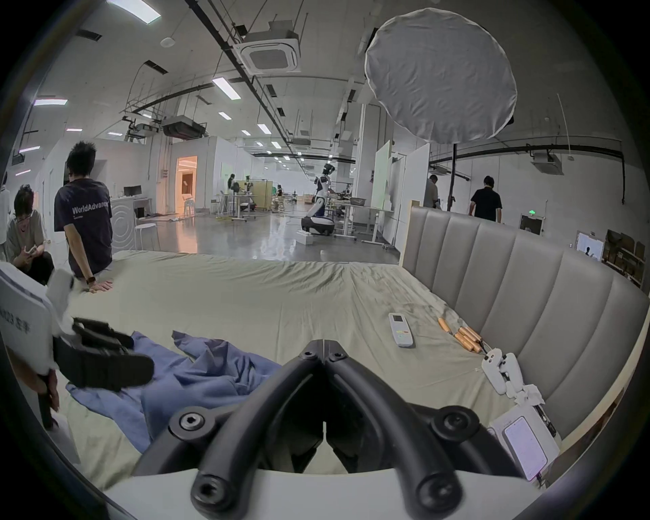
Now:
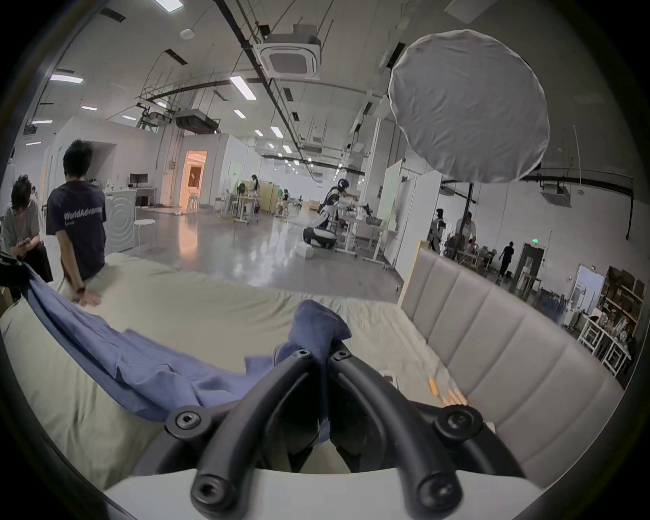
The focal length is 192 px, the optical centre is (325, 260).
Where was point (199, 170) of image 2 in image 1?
[191, 176]
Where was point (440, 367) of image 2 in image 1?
[448, 309]
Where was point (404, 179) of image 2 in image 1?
[394, 159]
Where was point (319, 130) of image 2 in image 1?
[306, 123]
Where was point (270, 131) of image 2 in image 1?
[257, 129]
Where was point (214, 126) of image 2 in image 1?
[202, 130]
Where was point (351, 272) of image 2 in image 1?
[352, 254]
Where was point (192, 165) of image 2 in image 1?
[183, 172]
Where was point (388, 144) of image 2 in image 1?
[376, 129]
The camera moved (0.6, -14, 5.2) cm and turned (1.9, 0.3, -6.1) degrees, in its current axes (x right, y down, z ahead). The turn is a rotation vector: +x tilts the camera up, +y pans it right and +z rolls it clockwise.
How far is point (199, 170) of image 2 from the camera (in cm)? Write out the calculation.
Same point in image 1: (191, 176)
Lens distortion: too large to triangulate
Depth by eye ≈ 577.9 cm
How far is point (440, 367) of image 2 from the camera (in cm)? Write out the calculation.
Same point in image 1: (448, 309)
Lens distortion: too large to triangulate
Depth by eye ≈ 54.1 cm
